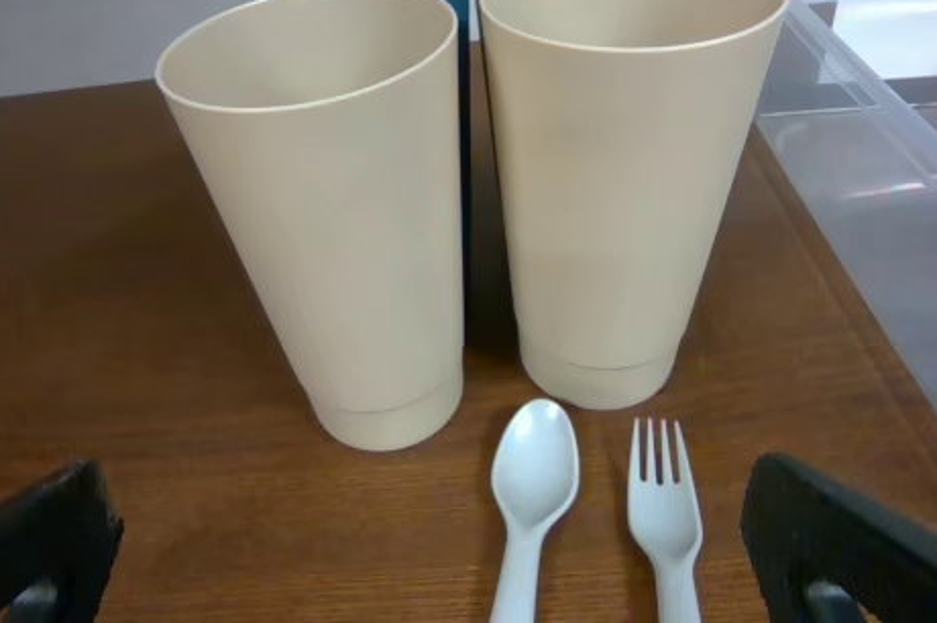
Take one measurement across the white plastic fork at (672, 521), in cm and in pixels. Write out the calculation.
Actual size ≈ 2.5 cm
Opposite edges: (630, 521), (701, 521)
Apparent size = 701 - 630 = 71 px
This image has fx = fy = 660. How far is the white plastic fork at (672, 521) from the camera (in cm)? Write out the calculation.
Depth = focal length × actual size / apparent size = 660 × 2.5 / 71 = 23.2 cm
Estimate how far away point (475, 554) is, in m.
0.24
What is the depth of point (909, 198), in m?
0.24
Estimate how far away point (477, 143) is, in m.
0.46
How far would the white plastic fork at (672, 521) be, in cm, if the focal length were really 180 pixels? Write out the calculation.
Depth = focal length × actual size / apparent size = 180 × 2.5 / 71 = 6.3 cm
